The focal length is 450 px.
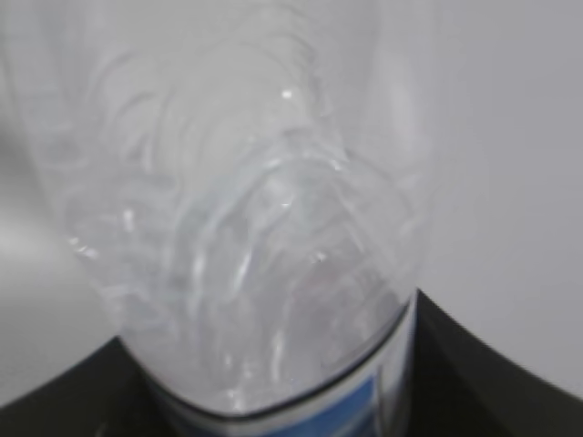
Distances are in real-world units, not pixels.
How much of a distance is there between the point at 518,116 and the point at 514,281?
0.385 ft

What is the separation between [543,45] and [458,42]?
0.060m

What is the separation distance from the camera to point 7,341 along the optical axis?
0.190 metres

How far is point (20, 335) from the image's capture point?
0.642ft

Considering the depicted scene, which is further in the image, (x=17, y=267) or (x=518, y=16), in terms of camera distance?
(x=518, y=16)

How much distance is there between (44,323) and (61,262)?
2.9 cm

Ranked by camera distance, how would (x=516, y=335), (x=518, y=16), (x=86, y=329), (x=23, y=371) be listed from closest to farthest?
(x=23, y=371)
(x=86, y=329)
(x=516, y=335)
(x=518, y=16)

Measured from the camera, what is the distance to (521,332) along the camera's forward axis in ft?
0.956

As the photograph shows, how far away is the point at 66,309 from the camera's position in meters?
0.217

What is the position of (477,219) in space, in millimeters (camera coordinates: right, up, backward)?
(131, -13, -319)

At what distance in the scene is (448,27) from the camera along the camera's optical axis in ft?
1.182

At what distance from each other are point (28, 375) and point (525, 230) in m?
0.298

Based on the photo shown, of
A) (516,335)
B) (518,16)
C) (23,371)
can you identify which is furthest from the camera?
(518,16)

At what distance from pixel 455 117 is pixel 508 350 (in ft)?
0.556

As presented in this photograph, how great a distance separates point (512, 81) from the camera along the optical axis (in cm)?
33.1

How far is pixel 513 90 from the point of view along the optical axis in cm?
32.9

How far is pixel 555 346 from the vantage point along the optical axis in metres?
0.281

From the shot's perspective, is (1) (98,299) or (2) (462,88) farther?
(2) (462,88)

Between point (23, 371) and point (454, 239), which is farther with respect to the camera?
point (454, 239)

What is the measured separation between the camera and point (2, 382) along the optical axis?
0.187m

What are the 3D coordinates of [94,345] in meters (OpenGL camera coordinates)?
(-0.102, -0.073, -0.230)

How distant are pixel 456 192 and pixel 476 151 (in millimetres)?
34

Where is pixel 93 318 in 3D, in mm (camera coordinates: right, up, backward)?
(-103, -59, -230)
